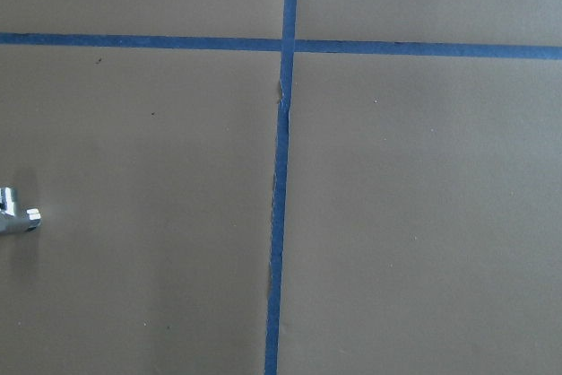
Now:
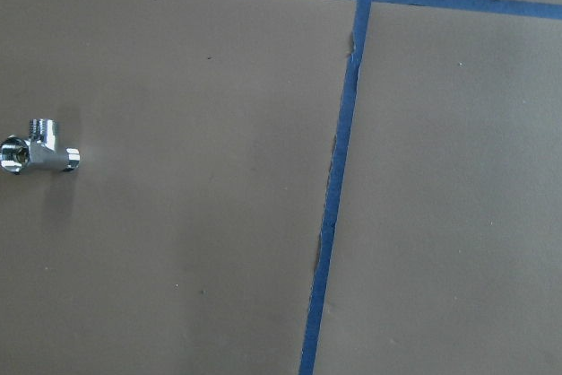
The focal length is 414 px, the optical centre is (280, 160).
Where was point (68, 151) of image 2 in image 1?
[28, 212]
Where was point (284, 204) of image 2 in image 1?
[235, 240]
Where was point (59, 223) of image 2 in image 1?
[27, 280]
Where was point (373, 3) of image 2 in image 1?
[295, 53]
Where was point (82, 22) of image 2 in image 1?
[29, 90]
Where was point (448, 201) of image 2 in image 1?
[377, 222]
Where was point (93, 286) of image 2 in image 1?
[66, 335]
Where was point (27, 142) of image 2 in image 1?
out of view
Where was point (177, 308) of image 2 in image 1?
[147, 345]
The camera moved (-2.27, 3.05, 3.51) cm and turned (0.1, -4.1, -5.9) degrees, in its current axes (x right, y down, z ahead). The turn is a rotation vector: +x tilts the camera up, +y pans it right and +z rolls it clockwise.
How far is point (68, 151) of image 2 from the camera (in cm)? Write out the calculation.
Same point in image 1: (28, 212)
Lens distortion: small
Corrected for the turn = (28, 212) rotated by (-0.1, 4.1, 5.9) degrees = (63, 187)
Shift in y = 187 - 151 = 36 px
Pixels from centre = 187 - 160 = 27 px
Depth = (focal length * move down - pixels from centre * move ahead) / shift = (414 * 3.05 - 27 * 3.51) / 36 = (1262.7 - 94.77) / 36 = 1167.93 / 36 = 32.4 cm
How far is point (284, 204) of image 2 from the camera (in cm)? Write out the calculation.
Same point in image 1: (235, 240)
Lens distortion: small
Corrected for the turn = (235, 240) rotated by (-0.1, 4.1, 5.9) degrees = (257, 237)
Shift in y = 237 - 204 = 33 px
Pixels from centre = 237 - 160 = 77 px
Depth = (focal length * move down - pixels from centre * move ahead) / shift = (414 * 3.05 - 77 * 3.51) / 33 = (1262.7 - 270.27) / 33 = 992.43 / 33 = 30.1 cm
